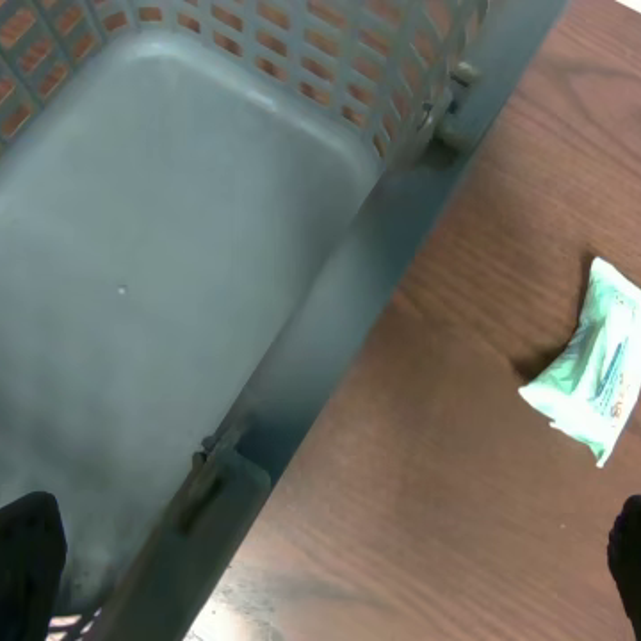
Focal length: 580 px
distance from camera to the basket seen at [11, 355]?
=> 37.0 centimetres.
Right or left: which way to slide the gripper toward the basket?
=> Left.
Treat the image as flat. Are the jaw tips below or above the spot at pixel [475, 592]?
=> Above.
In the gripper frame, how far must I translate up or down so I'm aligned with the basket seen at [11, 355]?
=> Down: 11.0 centimetres.
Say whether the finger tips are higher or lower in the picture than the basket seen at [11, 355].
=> Lower.
